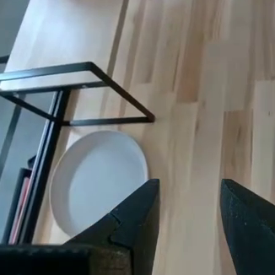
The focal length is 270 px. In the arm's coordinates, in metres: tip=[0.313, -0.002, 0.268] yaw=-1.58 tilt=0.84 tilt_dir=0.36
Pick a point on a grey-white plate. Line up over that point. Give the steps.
Grey-white plate: pixel (99, 179)
Where the gripper would land: (260, 242)
Gap right in the picture ≈ -0.248 m
Gap up in the picture ≈ 0.106 m
Picture right, in the arm's axes = (cos(yaw), sin(yaw)) = (cos(-1.58), sin(-1.58)) = (-0.009, -1.000)
Picture up, in the arm's axes = (-sin(yaw), cos(yaw)) = (1.000, -0.009)
Move = gap right × picture right + gap up × picture up = -0.248 × (-0.009, -1.000) + 0.106 × (1.000, -0.009) = (0.108, 0.247) m
New position = tip + move = (0.313, -0.002) + (0.108, 0.247) = (0.421, 0.245) m
Length of the move = √(0.108² + 0.247²) = 0.270 m
Lined up to begin with (within 0.02 m)? 0.270 ≥ 0.02, so no
